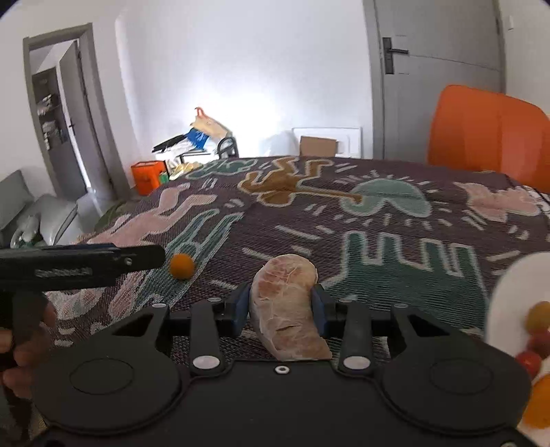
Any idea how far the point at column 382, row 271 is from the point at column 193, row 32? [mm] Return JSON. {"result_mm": 2118}
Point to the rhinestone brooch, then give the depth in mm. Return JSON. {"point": null, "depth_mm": null}
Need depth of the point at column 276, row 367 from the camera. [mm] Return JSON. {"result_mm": 56}
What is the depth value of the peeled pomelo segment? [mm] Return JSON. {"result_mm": 110}
